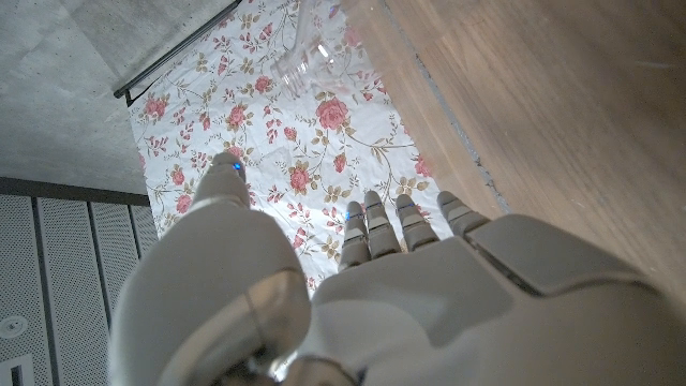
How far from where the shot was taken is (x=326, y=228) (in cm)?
60.6

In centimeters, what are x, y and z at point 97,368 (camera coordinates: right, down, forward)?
(-102.6, 66.0, 101.7)

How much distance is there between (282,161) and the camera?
0.666 m

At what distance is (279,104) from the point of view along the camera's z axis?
2.220ft

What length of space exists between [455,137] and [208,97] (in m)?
0.780

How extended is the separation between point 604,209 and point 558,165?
0.104 feet

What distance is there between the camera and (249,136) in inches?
27.93

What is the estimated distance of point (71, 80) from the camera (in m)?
0.847

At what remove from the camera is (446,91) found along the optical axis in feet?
0.850

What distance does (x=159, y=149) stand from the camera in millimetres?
825

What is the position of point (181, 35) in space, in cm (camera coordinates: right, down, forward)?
(-56.4, -54.3, 86.1)

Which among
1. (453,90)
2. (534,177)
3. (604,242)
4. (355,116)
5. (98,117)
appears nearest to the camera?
(604,242)

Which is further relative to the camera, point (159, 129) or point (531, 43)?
point (159, 129)

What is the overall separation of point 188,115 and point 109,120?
0.551m

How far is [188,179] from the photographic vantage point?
30.19 inches

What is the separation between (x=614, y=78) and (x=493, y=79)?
0.268 ft

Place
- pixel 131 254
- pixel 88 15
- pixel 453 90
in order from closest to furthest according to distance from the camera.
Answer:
pixel 453 90 < pixel 88 15 < pixel 131 254

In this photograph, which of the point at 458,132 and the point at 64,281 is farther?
the point at 64,281

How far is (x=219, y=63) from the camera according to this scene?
2.544 ft

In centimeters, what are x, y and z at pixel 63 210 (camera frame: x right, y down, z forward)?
(-136.1, 5.0, 118.5)

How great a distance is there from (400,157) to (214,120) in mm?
589

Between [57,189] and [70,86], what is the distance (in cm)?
65.8

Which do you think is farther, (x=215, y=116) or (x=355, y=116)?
(x=215, y=116)
